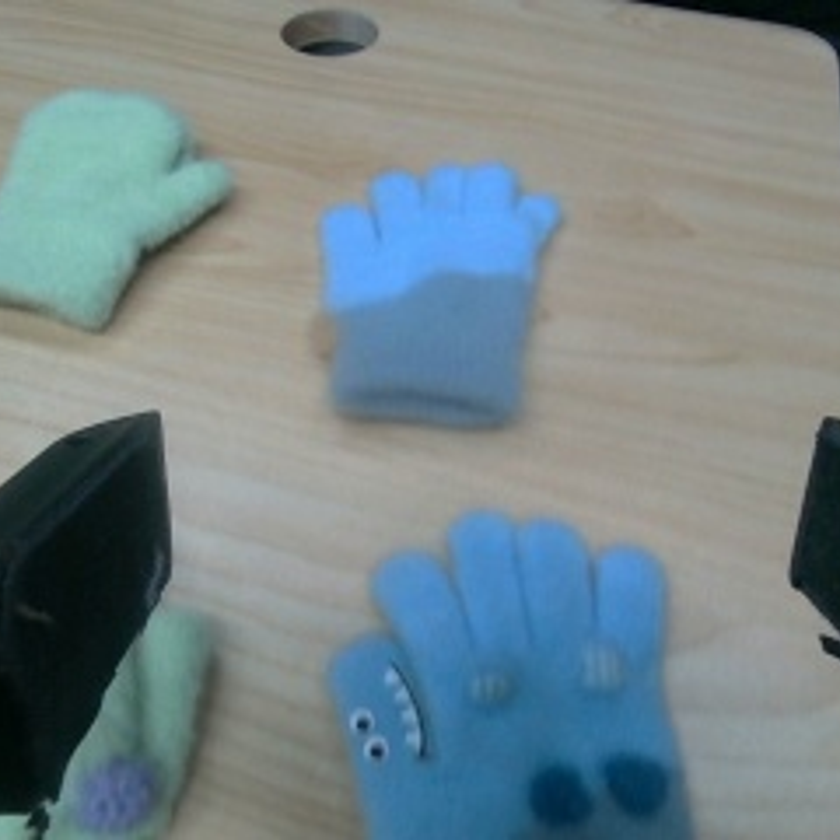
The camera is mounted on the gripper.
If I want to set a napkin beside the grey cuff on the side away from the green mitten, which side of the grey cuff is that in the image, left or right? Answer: right
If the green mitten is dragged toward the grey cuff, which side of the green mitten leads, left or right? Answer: right
